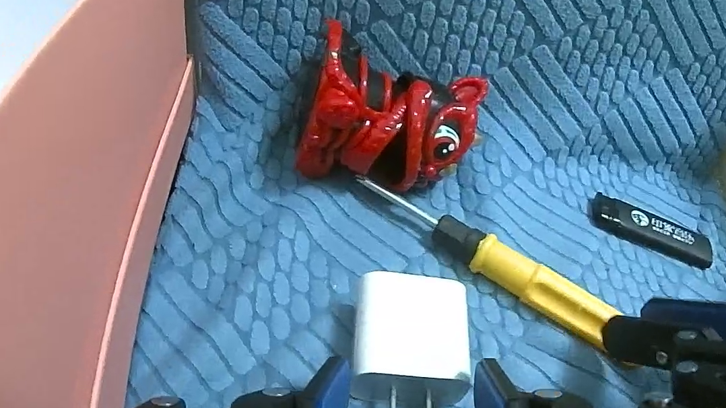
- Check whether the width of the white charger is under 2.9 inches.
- yes
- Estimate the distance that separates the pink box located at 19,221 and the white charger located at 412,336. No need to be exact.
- ~5 inches
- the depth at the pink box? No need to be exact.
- I'd say 3 inches.
